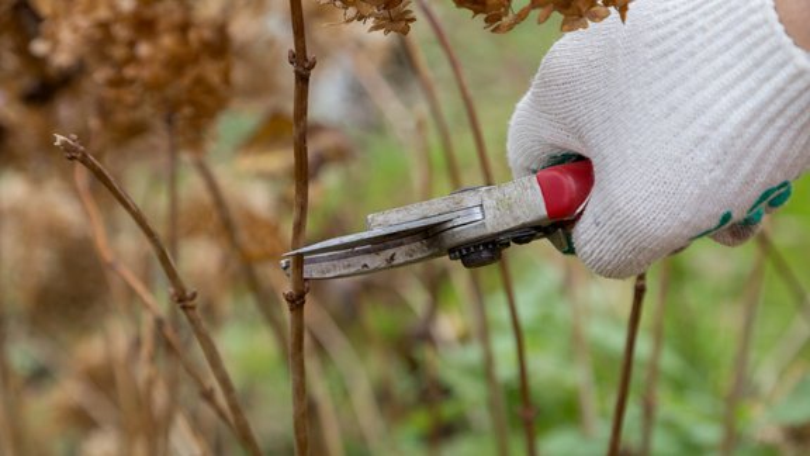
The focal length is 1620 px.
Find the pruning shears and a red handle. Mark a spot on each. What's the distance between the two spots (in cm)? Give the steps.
Pruning shears: at (459, 227), depth ~ 59.3 cm
Red handle: at (566, 187), depth ~ 61.5 cm
Offset across the image ~ 4.4 cm
Depth offset = 61.5 - 59.3 = 2.2 cm
Distance = sqrt(offset across the image**2 + depth offset**2) = sqrt(4.4**2 + 2.2**2) = 4.9 cm
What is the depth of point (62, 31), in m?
0.858
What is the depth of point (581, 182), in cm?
62.3
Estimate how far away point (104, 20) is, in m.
0.849
